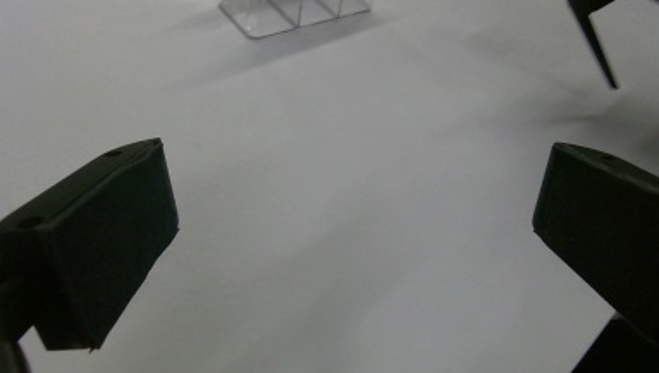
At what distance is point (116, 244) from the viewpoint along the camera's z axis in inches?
2.77

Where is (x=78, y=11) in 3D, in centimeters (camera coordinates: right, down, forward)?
(-18.3, -12.8, 27.4)

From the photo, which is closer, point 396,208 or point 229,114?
point 396,208

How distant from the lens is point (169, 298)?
0.166 metres

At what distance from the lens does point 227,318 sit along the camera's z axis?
0.542 feet

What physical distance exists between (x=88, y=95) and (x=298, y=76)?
13.4 cm

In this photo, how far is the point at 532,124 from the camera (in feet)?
0.929

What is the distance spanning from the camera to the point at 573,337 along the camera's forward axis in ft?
0.614

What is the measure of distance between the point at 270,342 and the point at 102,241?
0.371 feet

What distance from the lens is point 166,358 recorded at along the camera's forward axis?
0.498ft

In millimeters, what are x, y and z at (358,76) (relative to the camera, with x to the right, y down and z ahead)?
(22, -83, 283)

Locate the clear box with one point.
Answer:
(300, 4)

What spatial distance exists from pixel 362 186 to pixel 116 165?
16.0cm

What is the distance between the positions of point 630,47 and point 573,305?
341mm

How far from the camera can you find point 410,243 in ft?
0.668

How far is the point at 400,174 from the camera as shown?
0.761ft

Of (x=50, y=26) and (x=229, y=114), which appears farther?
(x=50, y=26)

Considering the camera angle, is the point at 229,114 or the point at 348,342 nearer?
the point at 348,342
